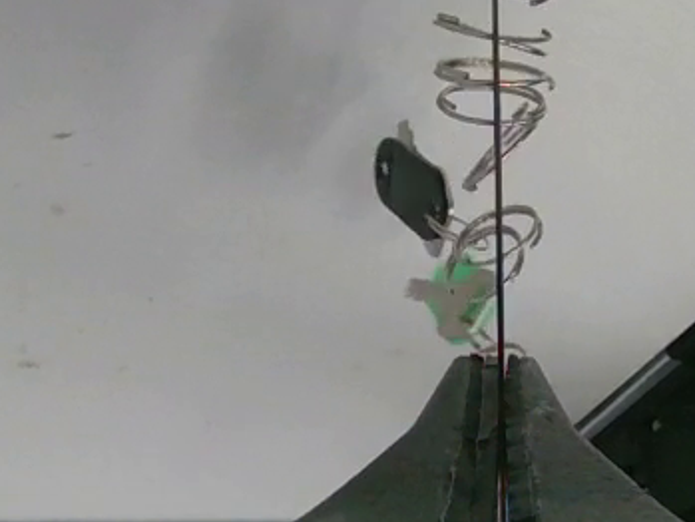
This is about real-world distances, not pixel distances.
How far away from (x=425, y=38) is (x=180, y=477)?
297mm

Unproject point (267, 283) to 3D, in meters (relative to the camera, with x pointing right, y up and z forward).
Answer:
(-0.031, -0.010, 0.375)

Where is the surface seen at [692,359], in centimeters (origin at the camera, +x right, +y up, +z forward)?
(17.1, -4.9, 40.7)

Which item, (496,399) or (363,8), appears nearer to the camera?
(496,399)

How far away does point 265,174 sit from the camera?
331 millimetres

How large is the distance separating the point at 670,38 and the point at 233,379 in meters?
0.252

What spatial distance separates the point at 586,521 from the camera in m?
0.076

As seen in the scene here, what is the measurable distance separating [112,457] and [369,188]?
0.228 metres

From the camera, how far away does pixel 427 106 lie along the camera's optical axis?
1.005ft

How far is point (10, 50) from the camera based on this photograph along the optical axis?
0.980ft

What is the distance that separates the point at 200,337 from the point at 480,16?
0.197m

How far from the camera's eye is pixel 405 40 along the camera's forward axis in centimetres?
28.7

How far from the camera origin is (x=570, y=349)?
15.86 inches

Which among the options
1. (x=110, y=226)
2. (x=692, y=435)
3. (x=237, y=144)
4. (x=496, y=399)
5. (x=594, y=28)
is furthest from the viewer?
(x=692, y=435)

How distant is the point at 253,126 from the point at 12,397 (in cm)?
20.3

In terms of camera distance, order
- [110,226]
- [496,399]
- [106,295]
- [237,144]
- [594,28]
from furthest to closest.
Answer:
[106,295] > [110,226] > [237,144] > [594,28] > [496,399]

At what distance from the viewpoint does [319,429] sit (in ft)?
1.487

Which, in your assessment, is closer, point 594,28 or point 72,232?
point 594,28

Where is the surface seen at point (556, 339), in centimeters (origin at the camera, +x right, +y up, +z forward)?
(9.9, -3.7, 39.8)

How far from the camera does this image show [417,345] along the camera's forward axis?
403 mm

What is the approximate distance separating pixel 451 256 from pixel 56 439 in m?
0.230

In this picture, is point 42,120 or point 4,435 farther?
point 4,435

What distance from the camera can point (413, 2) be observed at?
0.277 metres
